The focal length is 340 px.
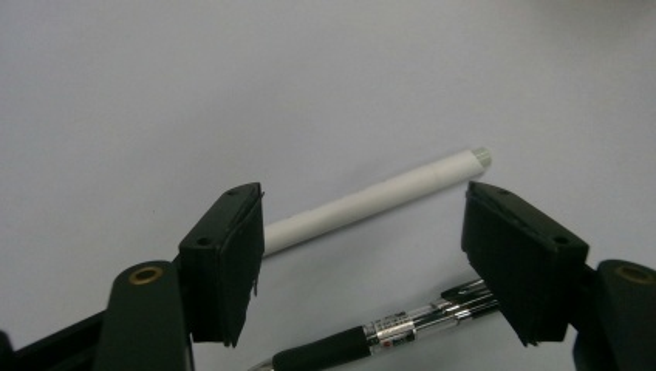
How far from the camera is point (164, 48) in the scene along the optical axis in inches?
8.15

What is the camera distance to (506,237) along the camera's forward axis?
0.266 feet

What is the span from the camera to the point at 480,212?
92mm

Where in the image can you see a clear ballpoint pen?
(387, 328)

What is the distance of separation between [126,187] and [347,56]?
14.2cm

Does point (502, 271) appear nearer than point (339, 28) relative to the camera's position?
Yes

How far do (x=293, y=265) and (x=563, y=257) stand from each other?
11.3cm

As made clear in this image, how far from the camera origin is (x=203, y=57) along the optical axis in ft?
0.666

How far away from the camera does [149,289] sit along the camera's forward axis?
0.207 feet

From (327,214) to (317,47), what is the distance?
0.107m

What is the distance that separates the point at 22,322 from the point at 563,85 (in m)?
0.297

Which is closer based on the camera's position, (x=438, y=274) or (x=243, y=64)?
(x=438, y=274)

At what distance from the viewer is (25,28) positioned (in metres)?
0.218

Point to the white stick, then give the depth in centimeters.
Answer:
(372,203), 15.7 centimeters

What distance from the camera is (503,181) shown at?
16.6 cm

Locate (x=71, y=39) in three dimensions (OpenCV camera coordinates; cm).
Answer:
(-16.4, -9.4, 21.3)

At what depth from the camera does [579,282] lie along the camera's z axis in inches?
2.72

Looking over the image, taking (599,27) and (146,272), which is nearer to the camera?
(146,272)

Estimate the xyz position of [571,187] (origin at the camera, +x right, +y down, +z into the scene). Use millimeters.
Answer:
(119, 1, 163)
